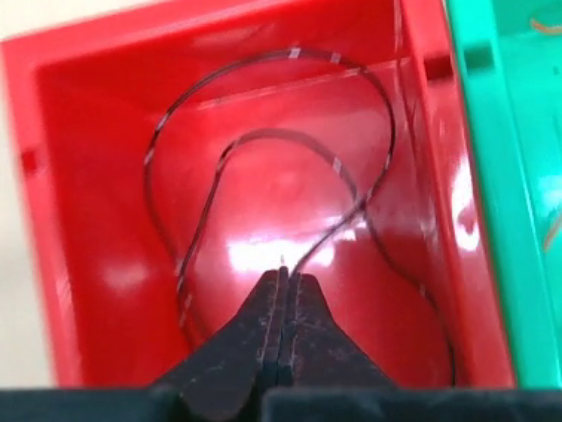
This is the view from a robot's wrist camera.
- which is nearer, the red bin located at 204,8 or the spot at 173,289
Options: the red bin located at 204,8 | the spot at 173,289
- the red bin located at 204,8
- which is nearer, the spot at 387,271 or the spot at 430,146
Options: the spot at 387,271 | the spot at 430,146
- the spot at 430,146
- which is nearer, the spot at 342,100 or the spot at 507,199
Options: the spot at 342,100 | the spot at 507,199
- the spot at 507,199
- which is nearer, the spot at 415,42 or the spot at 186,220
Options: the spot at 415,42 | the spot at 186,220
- the spot at 415,42
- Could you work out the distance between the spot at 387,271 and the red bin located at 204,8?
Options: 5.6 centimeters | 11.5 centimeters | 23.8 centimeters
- 11.5 centimeters
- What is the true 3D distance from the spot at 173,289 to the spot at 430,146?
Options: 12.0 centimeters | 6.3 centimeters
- 12.0 centimeters
